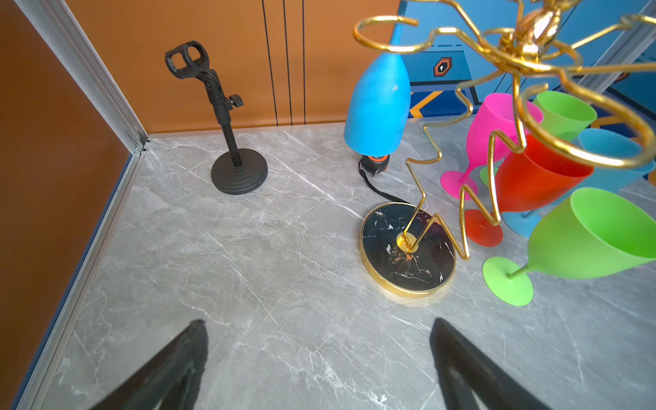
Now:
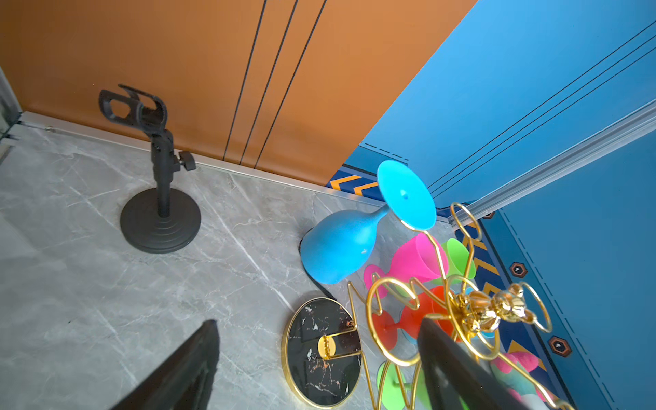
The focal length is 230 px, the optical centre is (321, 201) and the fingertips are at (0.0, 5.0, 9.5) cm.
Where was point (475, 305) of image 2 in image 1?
[522, 30]
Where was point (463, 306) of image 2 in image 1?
[509, 45]
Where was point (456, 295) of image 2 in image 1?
[499, 41]
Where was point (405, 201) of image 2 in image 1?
out of view
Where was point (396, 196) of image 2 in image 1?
out of view
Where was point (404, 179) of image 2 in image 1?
out of view
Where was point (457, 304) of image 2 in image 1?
[503, 49]
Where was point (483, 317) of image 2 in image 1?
[534, 35]
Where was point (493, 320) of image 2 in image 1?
[548, 28]
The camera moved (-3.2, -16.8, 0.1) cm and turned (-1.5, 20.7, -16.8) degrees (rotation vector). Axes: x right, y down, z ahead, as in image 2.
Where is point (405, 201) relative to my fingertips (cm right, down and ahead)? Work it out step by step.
Same point in image 1: out of view, so can't triangulate
Depth ≈ 22.2 cm
Right of the camera = (x - centre x) * depth / focal length = (405 - 321) * 22.2 / 230 = 8.1 cm
Down from the camera = (y - centre y) * depth / focal length = (201 - 201) * 22.2 / 230 = 0.0 cm
From the fingertips = (right, down, depth) - fingertips = (8.1, 0.0, 22.2) - (0.0, 5.0, 9.5) = (8.1, -5.0, 12.7) cm
Between the fingers? no
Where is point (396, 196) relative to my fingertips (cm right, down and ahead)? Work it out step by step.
Same point in image 1: out of view, so can't triangulate
Depth ≈ 21.8 cm
Right of the camera = (x - centre x) * depth / focal length = (396 - 321) * 21.8 / 230 = 7.1 cm
Down from the camera = (y - centre y) * depth / focal length = (196 - 201) * 21.8 / 230 = -0.5 cm
From the fingertips = (right, down, depth) - fingertips = (7.1, -0.5, 21.8) - (0.0, 5.0, 9.5) = (7.1, -5.5, 12.3) cm
Between the fingers? no
